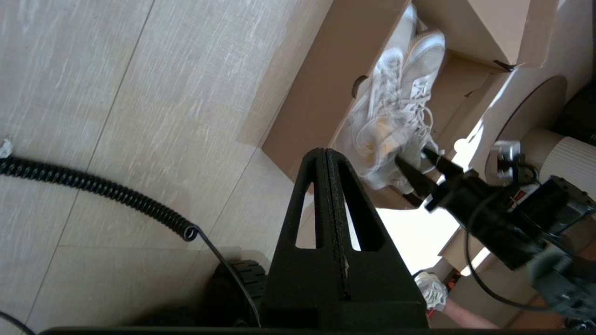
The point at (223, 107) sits 35.2 centimetres from the camera.
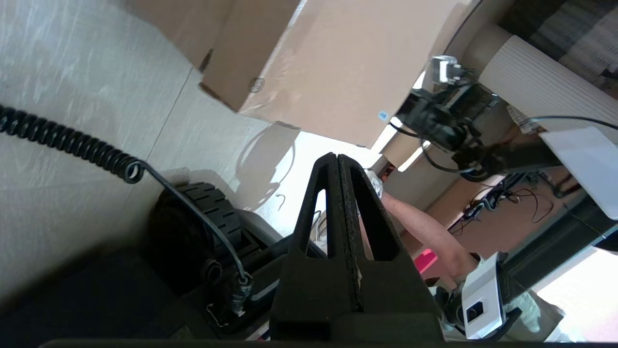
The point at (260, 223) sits 57.3 centimetres from the camera.
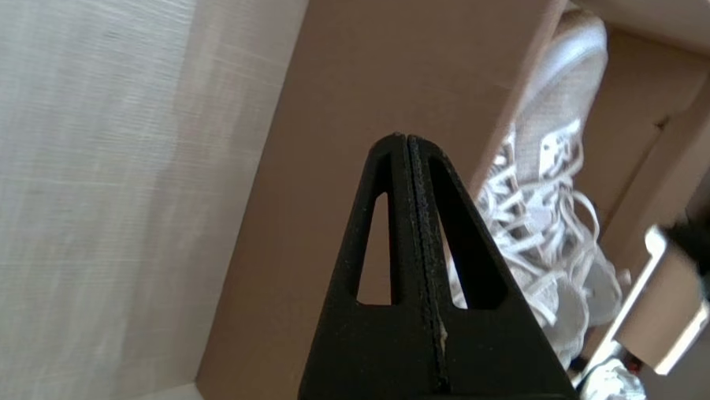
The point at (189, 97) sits 22.1 centimetres from the camera.
